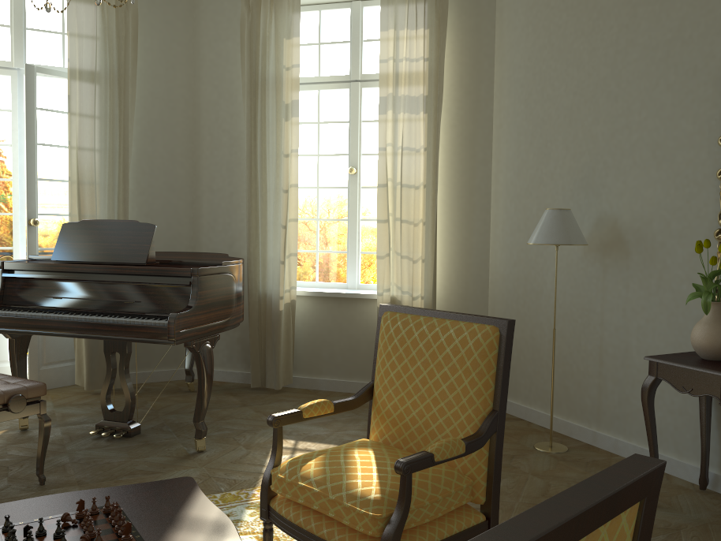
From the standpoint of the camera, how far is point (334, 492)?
7.57 ft

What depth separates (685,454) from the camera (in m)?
3.99

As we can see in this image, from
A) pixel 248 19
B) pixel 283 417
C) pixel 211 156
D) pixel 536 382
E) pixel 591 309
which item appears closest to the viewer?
pixel 283 417

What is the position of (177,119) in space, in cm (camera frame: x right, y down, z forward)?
(-163, -135, 627)

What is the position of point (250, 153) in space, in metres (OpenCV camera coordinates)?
(-0.93, -0.99, 5.94)

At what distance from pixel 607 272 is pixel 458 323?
7.32 ft

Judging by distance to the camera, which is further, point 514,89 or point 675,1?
point 514,89

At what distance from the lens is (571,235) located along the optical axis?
4298 millimetres

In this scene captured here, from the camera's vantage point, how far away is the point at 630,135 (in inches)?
170

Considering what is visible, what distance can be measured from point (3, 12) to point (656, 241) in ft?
17.8

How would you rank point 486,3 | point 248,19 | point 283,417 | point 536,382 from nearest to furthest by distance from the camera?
point 283,417
point 536,382
point 486,3
point 248,19

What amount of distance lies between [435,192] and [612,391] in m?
2.04

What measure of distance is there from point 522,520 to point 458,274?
16.2 feet

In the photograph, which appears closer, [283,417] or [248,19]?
[283,417]

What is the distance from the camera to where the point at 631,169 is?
4306mm

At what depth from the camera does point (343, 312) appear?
5991 millimetres

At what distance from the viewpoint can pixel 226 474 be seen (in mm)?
3990

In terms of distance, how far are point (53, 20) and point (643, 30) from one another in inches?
188

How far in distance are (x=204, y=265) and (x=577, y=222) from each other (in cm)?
238

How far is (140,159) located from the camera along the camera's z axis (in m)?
6.15

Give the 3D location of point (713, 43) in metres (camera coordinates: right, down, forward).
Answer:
(1.93, -1.24, 3.79)

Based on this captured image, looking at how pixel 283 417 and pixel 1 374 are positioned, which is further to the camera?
pixel 1 374

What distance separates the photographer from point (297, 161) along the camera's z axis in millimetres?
5855
